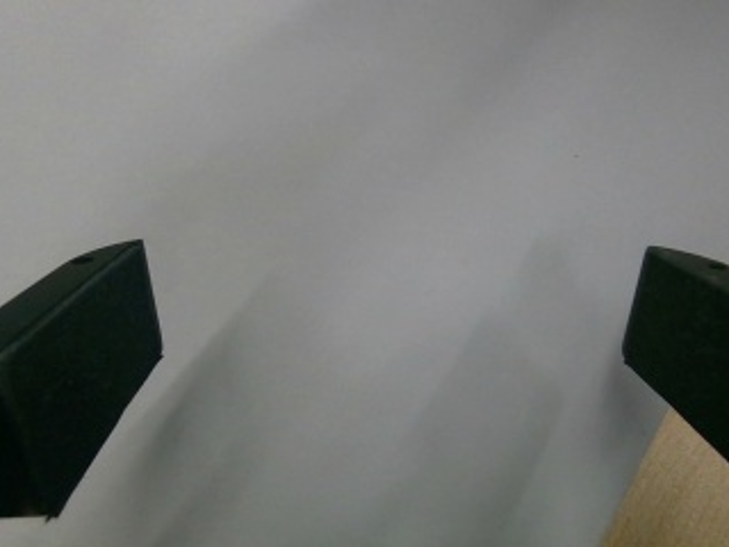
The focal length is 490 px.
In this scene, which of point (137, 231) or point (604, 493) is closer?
point (604, 493)

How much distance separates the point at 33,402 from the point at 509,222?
109 millimetres

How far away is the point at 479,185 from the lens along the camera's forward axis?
0.134 metres

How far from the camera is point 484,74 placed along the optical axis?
5.93 inches

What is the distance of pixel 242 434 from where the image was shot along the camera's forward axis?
0.348ft

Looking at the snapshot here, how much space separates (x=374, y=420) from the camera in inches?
4.24

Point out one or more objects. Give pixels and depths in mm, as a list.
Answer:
- white mat [354, 172]: 135 mm

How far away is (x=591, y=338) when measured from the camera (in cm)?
11.6

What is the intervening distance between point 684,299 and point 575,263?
4.8 centimetres

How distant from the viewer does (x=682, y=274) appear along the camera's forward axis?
0.077 metres

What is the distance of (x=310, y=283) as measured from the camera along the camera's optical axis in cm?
12.1

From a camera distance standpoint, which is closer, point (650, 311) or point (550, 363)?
point (650, 311)

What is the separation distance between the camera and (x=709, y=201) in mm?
134

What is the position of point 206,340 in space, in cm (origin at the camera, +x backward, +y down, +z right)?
(-11.5, 1.6, -3.7)

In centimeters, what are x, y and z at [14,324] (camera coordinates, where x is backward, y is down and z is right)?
(-6.4, 0.7, -4.6)

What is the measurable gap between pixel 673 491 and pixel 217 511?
95 mm

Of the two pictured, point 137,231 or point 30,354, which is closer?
point 30,354

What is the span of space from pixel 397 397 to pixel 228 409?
0.037 meters
